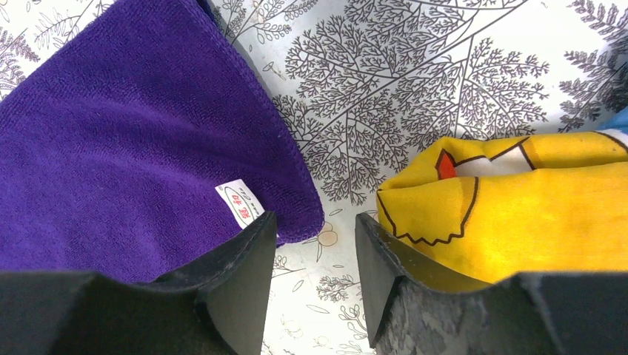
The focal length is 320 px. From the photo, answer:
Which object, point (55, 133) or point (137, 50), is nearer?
point (137, 50)

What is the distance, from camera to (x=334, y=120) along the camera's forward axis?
155 mm

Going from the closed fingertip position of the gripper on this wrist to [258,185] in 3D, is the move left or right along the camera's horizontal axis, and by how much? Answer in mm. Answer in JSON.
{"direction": "left", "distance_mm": 29}

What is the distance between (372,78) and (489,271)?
93mm

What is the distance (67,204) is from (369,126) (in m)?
0.184

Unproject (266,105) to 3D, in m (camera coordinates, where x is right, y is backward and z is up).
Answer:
(-0.024, -0.152, 0.036)

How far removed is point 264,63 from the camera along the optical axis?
153 mm

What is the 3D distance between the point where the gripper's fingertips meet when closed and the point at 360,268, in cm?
3.3

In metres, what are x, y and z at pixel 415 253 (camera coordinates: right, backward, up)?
(0.029, -0.094, -0.021)

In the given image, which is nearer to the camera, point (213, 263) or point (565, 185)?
point (213, 263)

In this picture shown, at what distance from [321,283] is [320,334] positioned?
0.036 m

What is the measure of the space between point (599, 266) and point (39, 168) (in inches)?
10.82

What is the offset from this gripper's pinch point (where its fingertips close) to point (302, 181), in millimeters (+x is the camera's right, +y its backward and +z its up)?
(-6, -11, 17)

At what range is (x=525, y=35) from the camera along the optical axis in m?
0.131

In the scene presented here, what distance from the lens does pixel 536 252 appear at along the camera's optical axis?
0.113m

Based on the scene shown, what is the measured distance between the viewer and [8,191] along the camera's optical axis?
7.75 inches

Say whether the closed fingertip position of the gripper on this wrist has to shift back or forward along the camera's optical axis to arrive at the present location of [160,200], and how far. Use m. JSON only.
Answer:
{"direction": "forward", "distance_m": 0.027}

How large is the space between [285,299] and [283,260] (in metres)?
0.026

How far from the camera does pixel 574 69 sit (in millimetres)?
131

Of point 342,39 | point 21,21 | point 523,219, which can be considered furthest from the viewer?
point 21,21

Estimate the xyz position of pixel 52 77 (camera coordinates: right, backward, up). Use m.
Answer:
(-0.136, -0.163, 0.054)

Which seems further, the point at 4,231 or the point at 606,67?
the point at 4,231

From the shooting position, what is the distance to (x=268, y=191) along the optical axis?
16.1cm

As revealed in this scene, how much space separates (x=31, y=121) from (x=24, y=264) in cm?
10.3

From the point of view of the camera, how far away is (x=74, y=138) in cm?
17.5

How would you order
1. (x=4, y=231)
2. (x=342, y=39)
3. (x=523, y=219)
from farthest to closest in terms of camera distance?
(x=4, y=231) → (x=342, y=39) → (x=523, y=219)

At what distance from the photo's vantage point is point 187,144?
0.161 m
